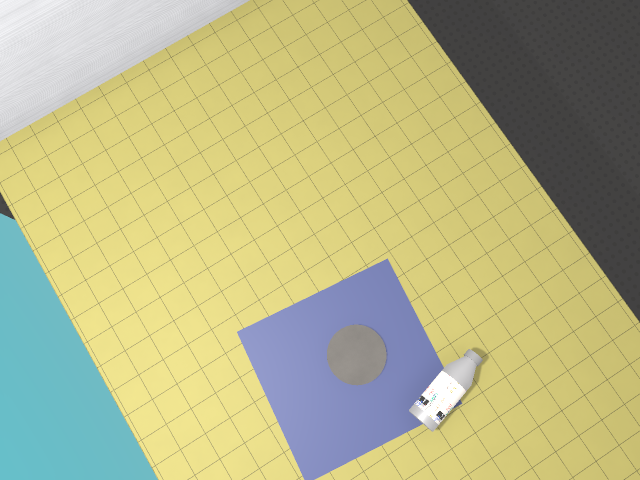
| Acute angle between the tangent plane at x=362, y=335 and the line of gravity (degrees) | 90 |
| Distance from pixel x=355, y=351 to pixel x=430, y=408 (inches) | 6.2 |
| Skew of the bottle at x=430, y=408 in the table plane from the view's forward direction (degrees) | 42 |
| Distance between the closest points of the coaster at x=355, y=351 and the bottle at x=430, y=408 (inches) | 3.0 |
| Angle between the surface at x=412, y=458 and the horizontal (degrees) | 0 |
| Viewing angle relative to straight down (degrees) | 11 |
